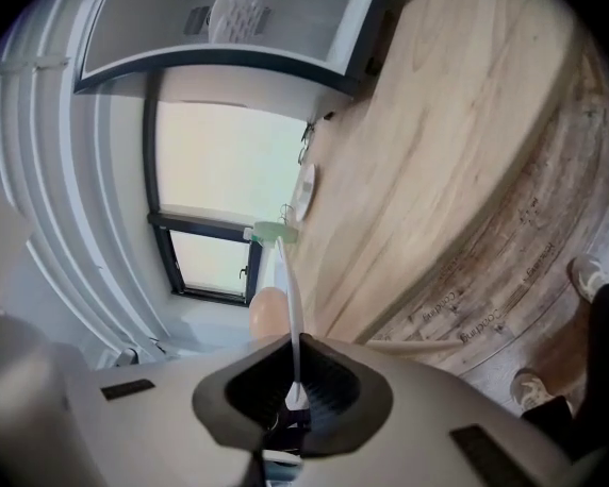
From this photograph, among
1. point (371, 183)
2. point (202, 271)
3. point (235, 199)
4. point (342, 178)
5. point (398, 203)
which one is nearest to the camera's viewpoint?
point (398, 203)

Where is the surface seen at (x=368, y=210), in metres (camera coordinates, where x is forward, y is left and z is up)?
(0.156, -0.065, 0.034)

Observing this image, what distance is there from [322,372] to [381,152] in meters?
0.191

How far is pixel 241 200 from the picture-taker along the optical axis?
1071mm

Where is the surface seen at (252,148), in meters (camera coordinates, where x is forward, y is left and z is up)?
(0.882, 0.308, 0.582)

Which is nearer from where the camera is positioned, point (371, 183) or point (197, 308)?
point (371, 183)

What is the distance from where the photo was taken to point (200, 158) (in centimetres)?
86.8

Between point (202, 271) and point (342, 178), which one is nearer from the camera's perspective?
point (342, 178)

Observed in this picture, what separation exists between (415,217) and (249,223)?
120.3 cm

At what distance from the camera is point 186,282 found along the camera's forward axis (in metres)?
1.419

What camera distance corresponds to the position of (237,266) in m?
1.389

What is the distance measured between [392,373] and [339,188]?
0.764 ft

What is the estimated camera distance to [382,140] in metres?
0.144

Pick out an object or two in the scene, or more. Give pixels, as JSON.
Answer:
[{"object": "plate", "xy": [289, 301]}, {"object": "food", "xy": [265, 313]}]

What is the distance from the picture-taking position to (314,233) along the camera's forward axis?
1.044 feet

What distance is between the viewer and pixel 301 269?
358 mm

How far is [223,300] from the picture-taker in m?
1.526

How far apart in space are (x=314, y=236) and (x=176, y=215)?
1233 millimetres
